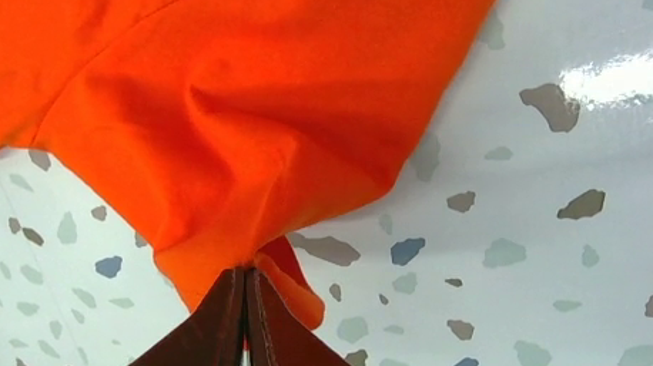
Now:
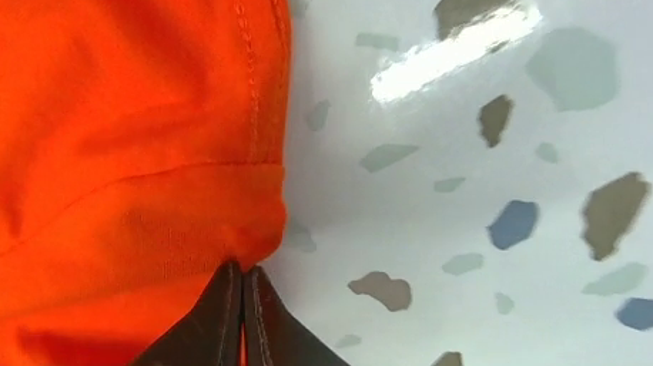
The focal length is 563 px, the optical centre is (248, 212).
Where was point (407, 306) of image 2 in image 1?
[570, 127]
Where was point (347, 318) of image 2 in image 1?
[507, 127]
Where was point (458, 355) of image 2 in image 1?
[603, 193]
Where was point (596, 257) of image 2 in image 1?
out of view
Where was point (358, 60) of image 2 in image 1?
out of view
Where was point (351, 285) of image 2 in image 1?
[523, 92]
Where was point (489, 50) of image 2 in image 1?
out of view
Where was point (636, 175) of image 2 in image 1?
out of view
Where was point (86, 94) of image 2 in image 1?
out of view
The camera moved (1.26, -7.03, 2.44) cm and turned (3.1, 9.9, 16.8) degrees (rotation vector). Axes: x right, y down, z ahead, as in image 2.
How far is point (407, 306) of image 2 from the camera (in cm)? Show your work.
Match in image 1: (570, 127)
Lens distortion: small
With the camera's turn undone = (570, 127) rotated by (-3.1, -9.9, -16.8) degrees = (420, 94)
Parallax in y = 94 − 306 = -212 px
Pixels from centre = 94 − 212 = -118 px
Depth = (focal length × move down − pixels from centre × move ahead) / parallax = (563 × (-7.03) − (-118) × 2.44) / (-212) = (-3957.89 − (-287.92)) / (-212) = -3669.97 / (-212) = 17.3 cm
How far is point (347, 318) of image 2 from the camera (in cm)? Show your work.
Match in image 1: (507, 127)
Lens distortion: small
With the camera's turn undone = (507, 127) rotated by (-3.1, -9.9, -16.8) degrees = (368, 109)
Parallax in y = 109 − 318 = -209 px
Pixels from centre = 109 − 212 = -103 px
Depth = (focal length × move down − pixels from centre × move ahead) / parallax = (563 × (-7.03) − (-103) × 2.44) / (-209) = (-3957.89 − (-251.32)) / (-209) = -3706.57 / (-209) = 17.7 cm
